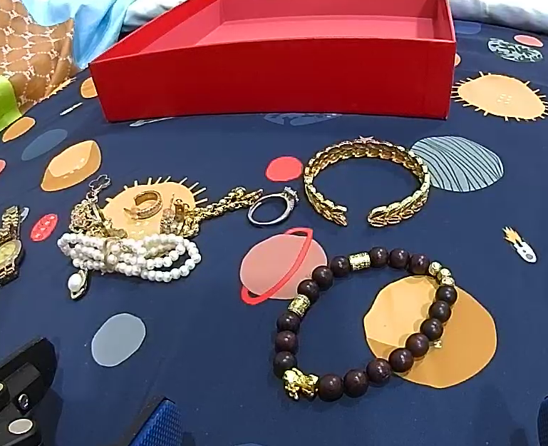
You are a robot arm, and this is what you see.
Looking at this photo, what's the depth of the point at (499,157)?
Depth: 8.2 inches.

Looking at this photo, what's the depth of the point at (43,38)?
Depth: 17.9 inches.

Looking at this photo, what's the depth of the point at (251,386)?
Depth: 5.4 inches.

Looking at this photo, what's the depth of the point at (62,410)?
Depth: 5.5 inches.

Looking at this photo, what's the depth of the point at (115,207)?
Depth: 8.9 inches.

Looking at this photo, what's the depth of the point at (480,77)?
Depth: 11.3 inches.

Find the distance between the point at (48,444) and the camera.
Depth: 5.2 inches.

